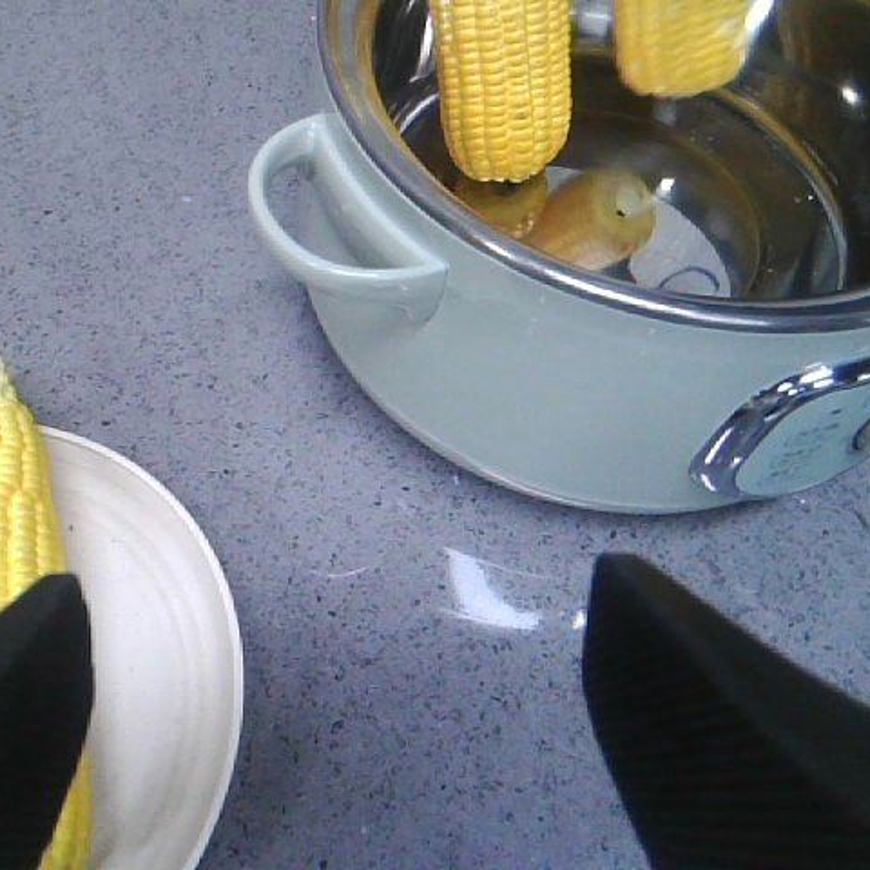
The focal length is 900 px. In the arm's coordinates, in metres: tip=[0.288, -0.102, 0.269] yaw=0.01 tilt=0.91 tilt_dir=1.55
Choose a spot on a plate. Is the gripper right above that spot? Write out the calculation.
Plate: at (165, 633)
Where the gripper would land: (302, 802)
Offset right in the picture ≈ -0.047 m
Offset up in the picture ≈ 0.050 m
Picture right, in the arm's axes = (cos(yaw), sin(yaw)) = (cos(0.01), sin(0.01)) = (1.000, 0.010)
Picture up, in the arm's axes = (-sin(yaw), cos(yaw)) = (-0.010, 1.000)
Move = offset right · picture right + offset up · picture up = -0.047 · (1.000, 0.010) + 0.050 · (-0.010, 1.000) = (-0.048, 0.050) m
Target = tip + move = (0.288, -0.102) + (-0.048, 0.050) = (0.240, -0.052) m
Distance to move = √((-0.048)² + 0.050²) = 0.069 m
Lined up (within 0.02 m)? 0.069 ≥ 0.02, so no
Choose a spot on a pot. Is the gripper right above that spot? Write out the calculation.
Pot: at (725, 370)
Where the gripper would land: (302, 802)
Offset right in the picture ≈ 0.111 m
Offset up in the picture ≈ 0.096 m
Picture right, in the arm's axes = (cos(yaw), sin(yaw)) = (cos(0.01), sin(0.01)) = (1.000, 0.010)
Picture up, in the arm's axes = (-sin(yaw), cos(yaw)) = (-0.010, 1.000)
Move = offset right · picture right + offset up · picture up = 0.111 · (1.000, 0.010) + 0.096 · (-0.010, 1.000) = (0.110, 0.097) m
Target = tip + move = (0.288, -0.102) + (0.110, 0.097) = (0.398, -0.005) m
Distance to move = √(0.110² + 0.097²) = 0.147 m
Lined up (within 0.02 m)? 0.147 ≥ 0.02, so no
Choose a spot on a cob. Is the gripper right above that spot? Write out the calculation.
Cob: at (504, 49)
Where the gripper would land: (302, 802)
Offset right in the picture ≈ 0.066 m
Offset up in the picture ≈ 0.235 m
Picture right, in the arm's axes = (cos(yaw), sin(yaw)) = (cos(0.01), sin(0.01)) = (1.000, 0.010)
Picture up, in the arm's axes = (-sin(yaw), cos(yaw)) = (-0.010, 1.000)
Move = offset right · picture right + offset up · picture up = 0.066 · (1.000, 0.010) + 0.235 · (-0.010, 1.000) = (0.064, 0.236) m
Target = tip + move = (0.288, -0.102) + (0.064, 0.236) = (0.352, 0.134) m
Distance to move = √(0.064² + 0.236²) = 0.245 m
Lined up (within 0.02 m)? 0.245 ≥ 0.02, so no
